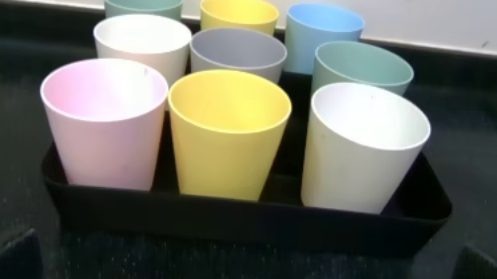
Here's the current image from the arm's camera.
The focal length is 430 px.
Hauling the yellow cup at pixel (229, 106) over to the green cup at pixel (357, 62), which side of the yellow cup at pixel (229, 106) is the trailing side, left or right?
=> Left
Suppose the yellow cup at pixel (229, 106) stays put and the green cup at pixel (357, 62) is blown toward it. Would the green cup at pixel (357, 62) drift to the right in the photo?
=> No
